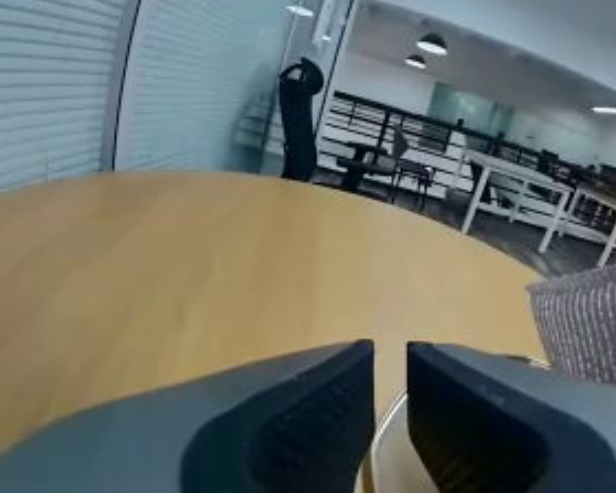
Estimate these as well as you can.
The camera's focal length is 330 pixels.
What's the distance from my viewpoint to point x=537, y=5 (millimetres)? 2299 mm
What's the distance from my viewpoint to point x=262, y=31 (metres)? 1.148 m
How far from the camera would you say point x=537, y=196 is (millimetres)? 3367 mm
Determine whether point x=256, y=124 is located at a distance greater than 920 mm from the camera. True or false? true
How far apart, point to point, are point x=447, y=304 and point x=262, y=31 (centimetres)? 123.5 cm
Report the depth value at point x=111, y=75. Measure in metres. 0.571 m
